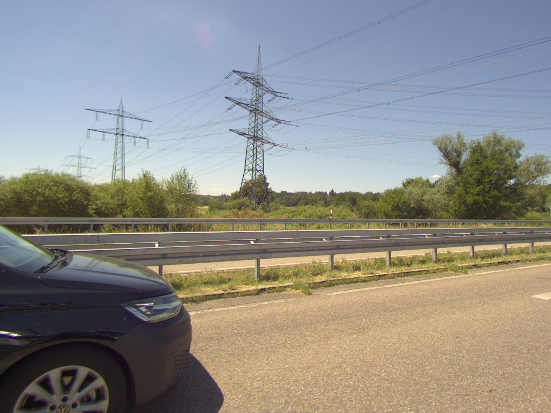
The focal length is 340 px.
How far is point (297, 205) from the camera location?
57411 mm

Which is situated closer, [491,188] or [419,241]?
[419,241]

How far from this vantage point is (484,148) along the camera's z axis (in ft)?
171

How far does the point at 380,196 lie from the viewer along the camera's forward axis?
5788 centimetres

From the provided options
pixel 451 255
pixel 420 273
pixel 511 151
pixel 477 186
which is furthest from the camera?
pixel 511 151

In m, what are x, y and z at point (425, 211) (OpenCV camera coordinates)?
(25.05, 0.75, 55.55)

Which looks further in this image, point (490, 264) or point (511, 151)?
point (511, 151)

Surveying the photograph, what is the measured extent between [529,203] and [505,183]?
827 centimetres

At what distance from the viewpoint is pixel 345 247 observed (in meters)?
8.08

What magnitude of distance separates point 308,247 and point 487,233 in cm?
721

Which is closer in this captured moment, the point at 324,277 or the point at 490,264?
the point at 324,277

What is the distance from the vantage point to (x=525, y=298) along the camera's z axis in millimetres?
5861

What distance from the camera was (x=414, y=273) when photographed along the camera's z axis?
8012 mm

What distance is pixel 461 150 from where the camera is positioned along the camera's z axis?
5813 cm

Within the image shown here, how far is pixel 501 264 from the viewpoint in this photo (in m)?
9.65

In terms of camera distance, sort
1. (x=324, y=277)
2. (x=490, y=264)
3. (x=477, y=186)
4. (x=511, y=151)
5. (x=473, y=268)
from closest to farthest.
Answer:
1. (x=324, y=277)
2. (x=473, y=268)
3. (x=490, y=264)
4. (x=477, y=186)
5. (x=511, y=151)

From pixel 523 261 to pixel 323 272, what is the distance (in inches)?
291

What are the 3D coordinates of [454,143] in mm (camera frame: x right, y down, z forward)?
(30851, -10373, 57694)

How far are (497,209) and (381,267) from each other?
5731 centimetres

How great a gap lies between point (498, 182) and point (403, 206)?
1666 centimetres

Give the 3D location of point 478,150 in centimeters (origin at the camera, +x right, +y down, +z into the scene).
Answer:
(3173, -832, 5223)

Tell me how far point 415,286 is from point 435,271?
218cm

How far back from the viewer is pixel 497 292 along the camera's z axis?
6286mm
